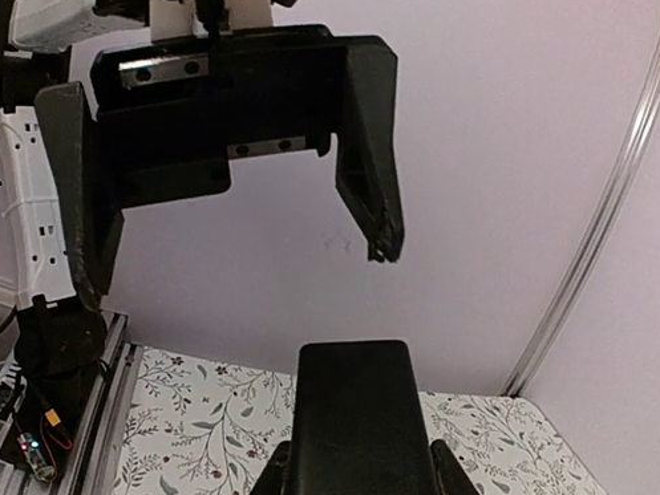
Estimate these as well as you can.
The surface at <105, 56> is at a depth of 15.1 cm.
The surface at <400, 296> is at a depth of 70.8 cm.
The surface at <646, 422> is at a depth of 54.4 cm.
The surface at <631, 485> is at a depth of 52.8 cm.
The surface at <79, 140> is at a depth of 12.9 cm.
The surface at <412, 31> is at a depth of 55.1 cm.
